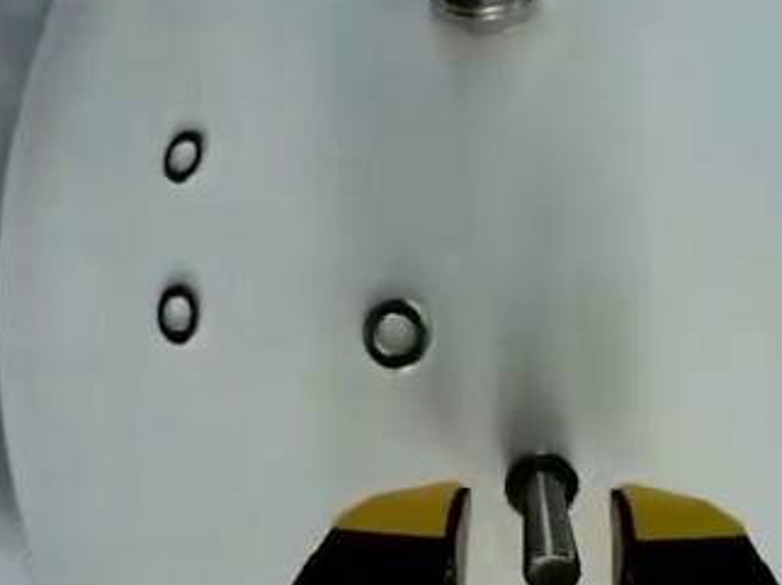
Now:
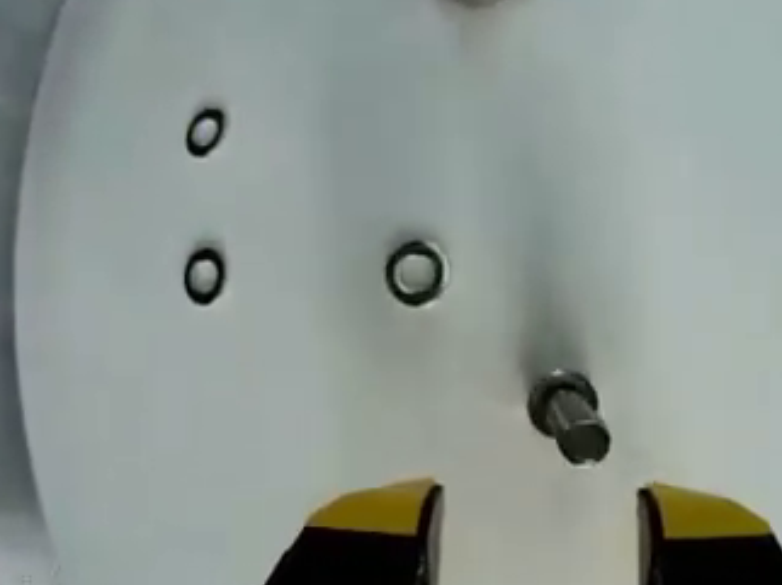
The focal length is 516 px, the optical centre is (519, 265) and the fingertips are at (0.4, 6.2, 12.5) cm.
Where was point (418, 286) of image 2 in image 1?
[397, 348]
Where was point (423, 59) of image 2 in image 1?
[418, 90]
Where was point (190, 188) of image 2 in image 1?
[166, 216]
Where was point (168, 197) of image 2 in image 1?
[144, 225]
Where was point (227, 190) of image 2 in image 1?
[204, 221]
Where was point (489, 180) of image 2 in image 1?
[481, 231]
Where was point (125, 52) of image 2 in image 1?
[109, 58]
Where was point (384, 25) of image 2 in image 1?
[378, 49]
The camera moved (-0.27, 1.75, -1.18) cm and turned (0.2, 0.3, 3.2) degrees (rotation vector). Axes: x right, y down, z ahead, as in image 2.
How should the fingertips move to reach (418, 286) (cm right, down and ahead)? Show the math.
Same point in image 1: (397, 348)
Lens distortion: small
Without the rotation = (397, 348) rotated by (-0.2, -0.3, -3.2) degrees = (399, 357)
Shift in y = 357 - 286 = 71 px
Pixels from centre = 357 - 265 = 92 px
Depth = (focal length * move down - pixels from centre * move ahead) / shift = (516 * 1.75 - 92 * (-1.18)) / 71 = (903 - (-108.56)) / 71 = 1011.56 / 71 = 14.2 cm
Right of the camera = (x - centre x) * depth / focal length = (418 - 519) * 14.2 / 516 = -2.8 cm
Down from the camera = (y - centre y) * depth / focal length = (286 - 265) * 14.2 / 516 = 0.6 cm
Offset = (right, down, depth) - fingertips = (-2.8, 0.6, 14.2) - (0.4, 6.2, 12.5) = (-3.2, -5.6, 1.7) cm
Would the fingertips close on that exact spot? no
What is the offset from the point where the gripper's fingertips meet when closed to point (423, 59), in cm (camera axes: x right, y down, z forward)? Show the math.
Same point in image 1: (418, 90)
Lens distortion: too large to triangulate
Depth: about 15.9 cm
Right of the camera: about -3.2 cm
Down from the camera: about -6.8 cm
Offset = (right, down, depth) - fingertips = (-3.2, -6.8, 15.9) - (0.4, 6.2, 12.5) = (-3.6, -13.0, 3.4) cm
Would the fingertips close on that exact spot? no
